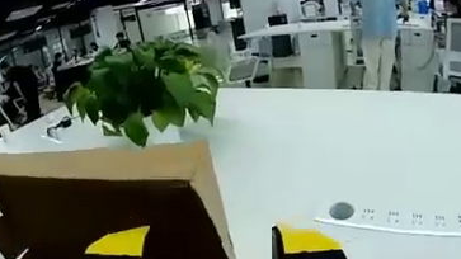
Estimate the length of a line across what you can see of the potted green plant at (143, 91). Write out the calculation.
Physical span ≈ 18.2 cm
Edges: (136, 46), (149, 128)
Span in pixels = sqrt((149 - 136)^2 + (128 - 46)^2) = 83 px
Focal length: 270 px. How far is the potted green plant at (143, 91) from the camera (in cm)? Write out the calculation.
Distance = focal length * physical span / span in pixels = 270 * 18.2 / 83 = 59.2 cm
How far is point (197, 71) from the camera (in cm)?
60.2
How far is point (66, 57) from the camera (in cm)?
517.8
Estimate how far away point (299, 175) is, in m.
0.484
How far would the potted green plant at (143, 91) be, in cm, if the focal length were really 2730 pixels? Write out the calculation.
Distance = focal length * physical span / span in pixels = 2730 * 18.2 / 83 = 598.6 cm
